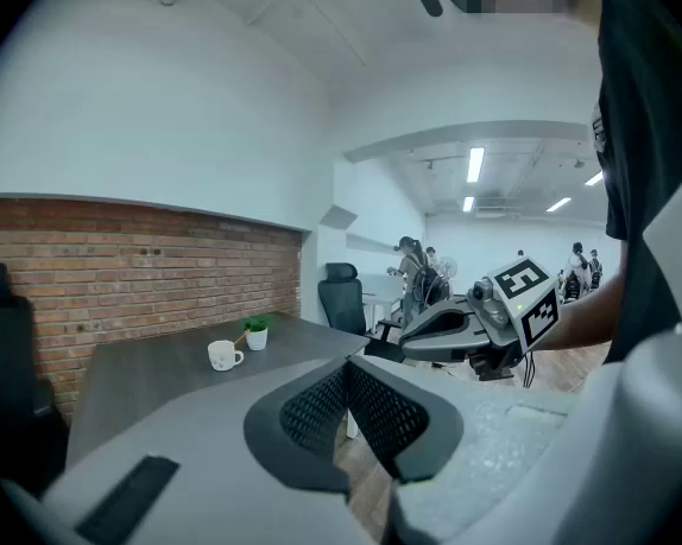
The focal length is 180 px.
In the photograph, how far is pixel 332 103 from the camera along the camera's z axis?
56.73 inches

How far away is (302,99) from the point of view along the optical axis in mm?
1182

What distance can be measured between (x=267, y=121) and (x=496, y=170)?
4276 mm

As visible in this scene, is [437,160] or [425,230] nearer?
[437,160]

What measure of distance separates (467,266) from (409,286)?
14.496ft

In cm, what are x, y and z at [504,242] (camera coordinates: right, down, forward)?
(497.8, -86.1, 424.7)

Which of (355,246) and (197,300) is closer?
(197,300)

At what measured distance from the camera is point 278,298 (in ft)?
4.59

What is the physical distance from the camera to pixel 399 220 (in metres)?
3.42

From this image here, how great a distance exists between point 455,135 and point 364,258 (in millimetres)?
1916

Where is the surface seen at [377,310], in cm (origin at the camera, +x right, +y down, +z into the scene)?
(64.7, 68.9, 315.5)

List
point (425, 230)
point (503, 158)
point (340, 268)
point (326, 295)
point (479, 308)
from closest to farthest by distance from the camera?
1. point (479, 308)
2. point (326, 295)
3. point (340, 268)
4. point (503, 158)
5. point (425, 230)

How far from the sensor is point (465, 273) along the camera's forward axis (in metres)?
4.97

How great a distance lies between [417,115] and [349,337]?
5.374 feet

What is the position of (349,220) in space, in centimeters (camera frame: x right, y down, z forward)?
(8.3, -49.7, 165.2)

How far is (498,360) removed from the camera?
15.9 cm

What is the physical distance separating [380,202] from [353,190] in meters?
1.25

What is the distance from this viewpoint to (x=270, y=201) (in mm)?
1119

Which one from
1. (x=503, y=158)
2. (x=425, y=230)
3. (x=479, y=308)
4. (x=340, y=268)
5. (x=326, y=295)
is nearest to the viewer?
(x=479, y=308)

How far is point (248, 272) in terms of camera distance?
118.0 cm

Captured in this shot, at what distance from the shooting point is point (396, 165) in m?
3.08

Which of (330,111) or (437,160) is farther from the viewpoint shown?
(437,160)

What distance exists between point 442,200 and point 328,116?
4543 mm
